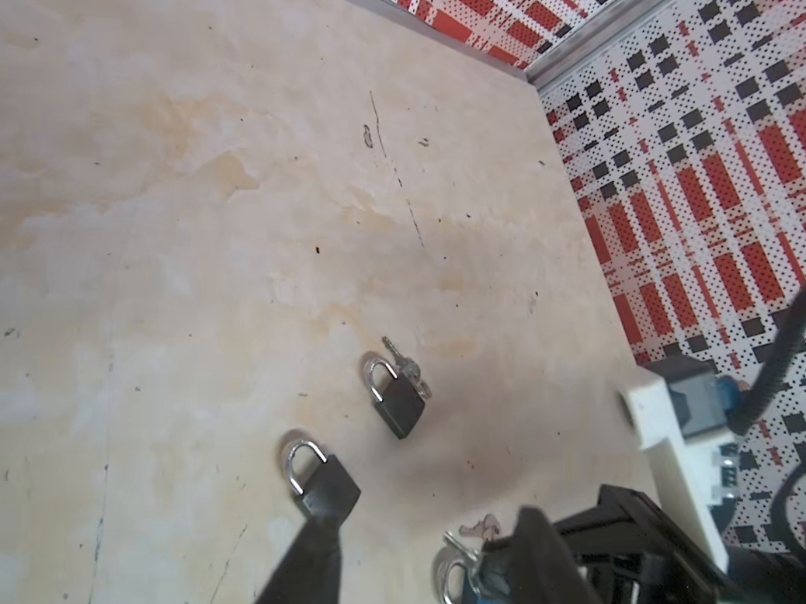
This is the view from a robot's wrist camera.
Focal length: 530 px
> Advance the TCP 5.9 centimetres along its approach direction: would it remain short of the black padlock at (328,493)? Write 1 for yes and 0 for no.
1
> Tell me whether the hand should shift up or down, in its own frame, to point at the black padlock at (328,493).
down
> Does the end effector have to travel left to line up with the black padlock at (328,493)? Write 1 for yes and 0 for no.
1
